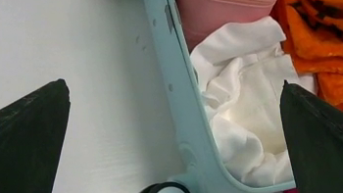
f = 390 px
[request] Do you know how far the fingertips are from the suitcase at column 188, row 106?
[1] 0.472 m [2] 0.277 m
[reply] [2]
